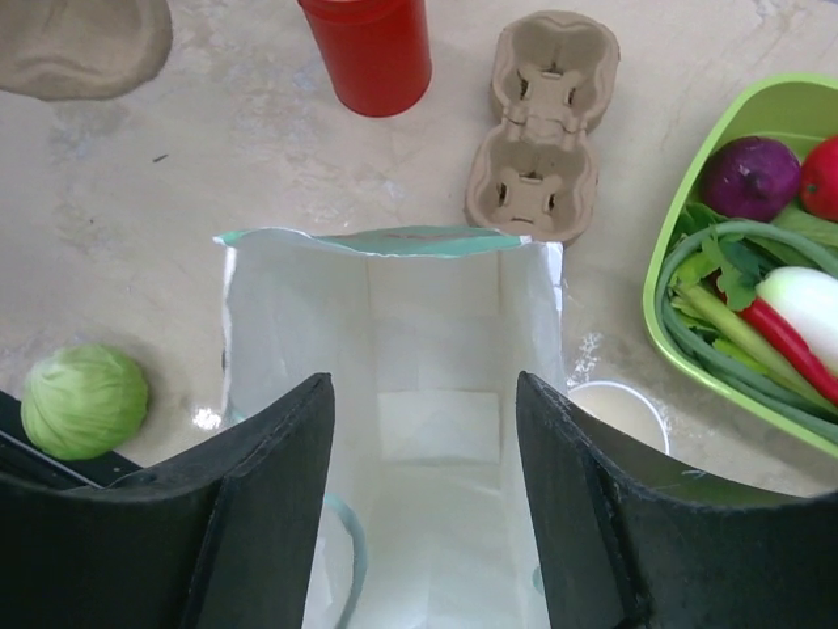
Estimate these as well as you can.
[request] In this image, is the cardboard cup holder at (537, 169) less than 52 cm from the tips of the fingers?
[reply] Yes.
[request] how far forward along the gripper's axis is the bag at (417, 431) relative to the finger tips
Round it. Use a full sentence.
[reply] Along the gripper's pointing direction, the bag at (417, 431) lies ahead of the fingertips by 14 cm.
[request] How far do the fingertips need to slide left or right to match up with the bag at (417, 431)? Round it. Use a full sentence.
[reply] The left/right displacement of the bag at (417, 431) relative to the tool tip is 1 cm to the left.
